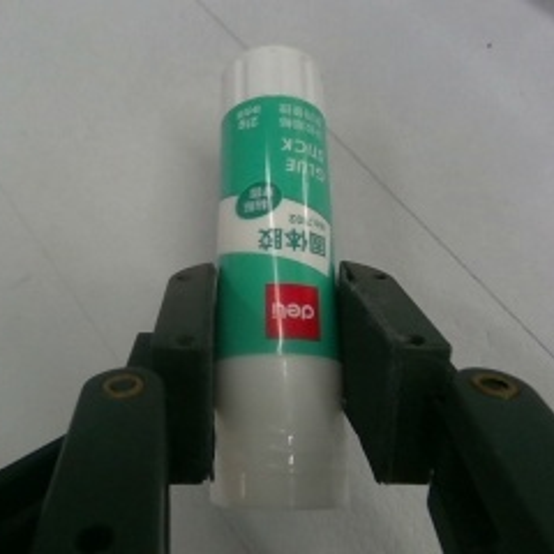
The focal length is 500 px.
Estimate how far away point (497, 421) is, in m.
0.060
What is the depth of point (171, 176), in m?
0.155
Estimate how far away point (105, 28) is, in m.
0.175
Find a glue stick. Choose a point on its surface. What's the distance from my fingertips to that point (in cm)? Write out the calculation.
Where the fingertips would meet: pixel (271, 305), depth ≈ 11.2 cm
Glue stick: pixel (278, 467), depth ≈ 7.8 cm
Forward = object depth - fingertip depth = 7.8 - 11.2 = -3.4 cm
Right of the fingertips ≈ -0.2 cm
Down from the fingertips ≈ 2.3 cm
Total distance = √(forward² + right² + down²) = √((-3.4)² + (-0.2)² + 2.3²) = 4.1 cm
